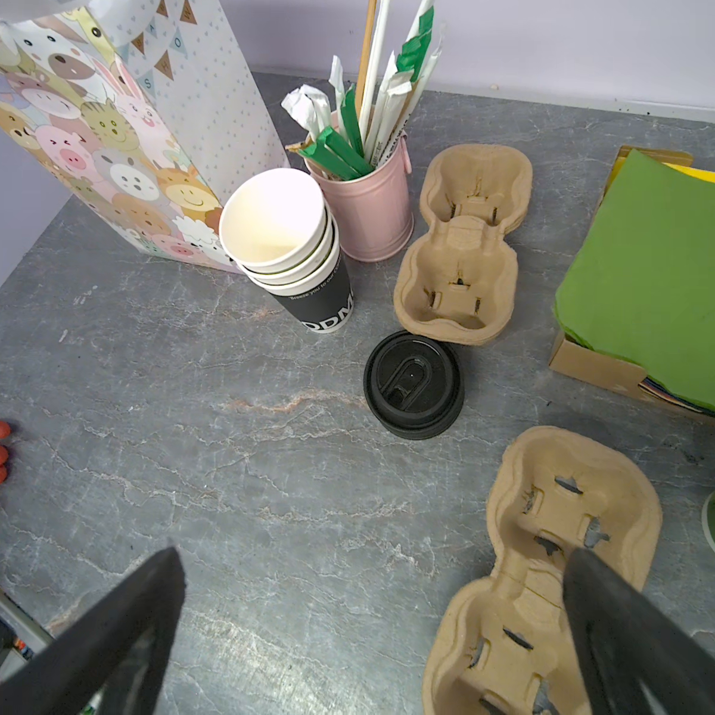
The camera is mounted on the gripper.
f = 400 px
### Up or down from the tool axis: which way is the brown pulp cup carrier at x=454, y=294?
down

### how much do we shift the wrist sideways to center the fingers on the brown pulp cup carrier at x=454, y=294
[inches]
right: 3.5 inches

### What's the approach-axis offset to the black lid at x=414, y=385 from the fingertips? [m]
0.231 metres

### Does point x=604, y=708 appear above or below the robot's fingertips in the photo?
below

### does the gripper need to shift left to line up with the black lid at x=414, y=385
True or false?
false

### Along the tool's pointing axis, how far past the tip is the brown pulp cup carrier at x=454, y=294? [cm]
32.2 centimetres

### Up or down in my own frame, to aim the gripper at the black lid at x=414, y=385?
down

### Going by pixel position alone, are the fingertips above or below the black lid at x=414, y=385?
below

